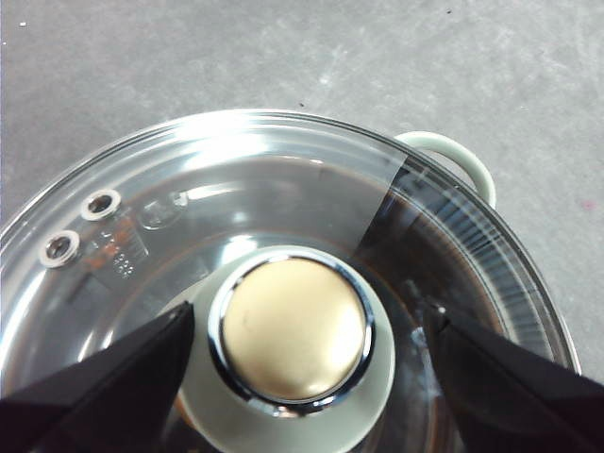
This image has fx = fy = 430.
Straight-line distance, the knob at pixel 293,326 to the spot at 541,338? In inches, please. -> 5.3 inches
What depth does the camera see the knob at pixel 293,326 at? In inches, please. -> 4.6 inches
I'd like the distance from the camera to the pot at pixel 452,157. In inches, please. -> 9.6 inches
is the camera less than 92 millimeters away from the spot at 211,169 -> no
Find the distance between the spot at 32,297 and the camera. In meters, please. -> 0.177 meters
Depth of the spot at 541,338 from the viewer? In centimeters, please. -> 19.4 centimeters
